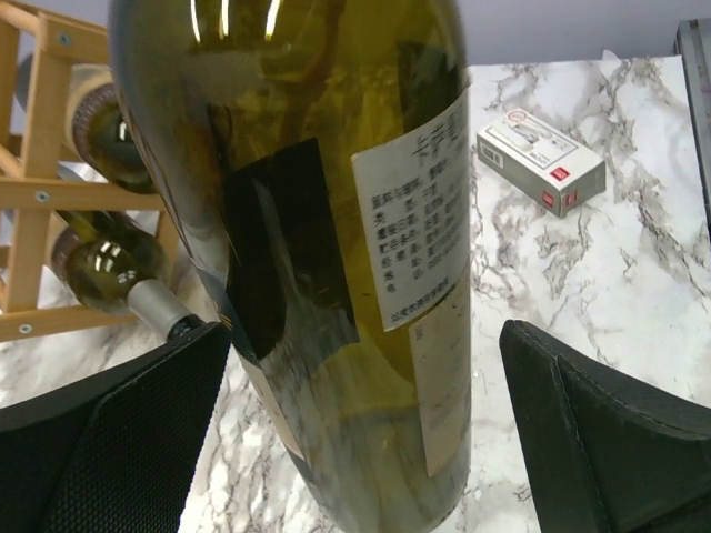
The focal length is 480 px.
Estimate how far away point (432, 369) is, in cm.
13.0
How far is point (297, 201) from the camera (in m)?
0.091
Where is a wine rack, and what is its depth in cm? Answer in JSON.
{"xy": [13, 182], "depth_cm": 31.1}
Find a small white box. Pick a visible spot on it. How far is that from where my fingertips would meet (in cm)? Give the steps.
Where the fingertips would meet: pixel (362, 333), depth ≈ 14.9 cm
Small white box: pixel (528, 150), depth ≈ 43.2 cm
Ahead = object depth - fingertip depth = 43.2 - 14.9 = 28.3 cm
Right of the fingertips ≈ 13.5 cm
Down from the fingertips ≈ -12.9 cm
Distance = √(ahead² + right² + down²) = √(28.3² + 13.5² + (-12.9)²) = 33.9 cm
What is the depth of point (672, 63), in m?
0.515
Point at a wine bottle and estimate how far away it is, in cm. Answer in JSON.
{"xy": [292, 99], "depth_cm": 8.2}
